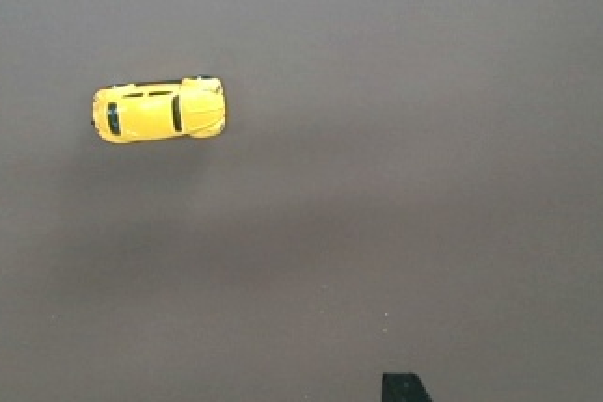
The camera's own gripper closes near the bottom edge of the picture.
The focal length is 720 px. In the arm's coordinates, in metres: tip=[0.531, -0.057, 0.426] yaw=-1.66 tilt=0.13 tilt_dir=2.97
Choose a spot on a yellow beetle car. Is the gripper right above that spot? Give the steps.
Yellow beetle car: pixel (133, 112)
Going straight down, the gripper lands at: (208, 73)
Gap right in the image ≈ -0.058 m
Gap up in the image ≈ -0.023 m
Image right, in the arm's axes = (cos(yaw), sin(yaw)) = (cos(-1.66), sin(-1.66)) = (-0.089, -0.996)
Image up, in the arm's axes = (-sin(yaw), cos(yaw)) = (0.996, -0.089)
Move = gap right · image right + gap up · image up = -0.058 · (-0.089, -0.996) + (-0.023) · (0.996, -0.089) = (-0.018, 0.060) m
New position = tip + move = (0.531, -0.057) + (-0.018, 0.060) = (0.513, 0.003) m
Distance to move = √((-0.018)² + 0.060²) = 0.063 m
Lined up (within 0.02 m)? 0.063 ≥ 0.02, so no
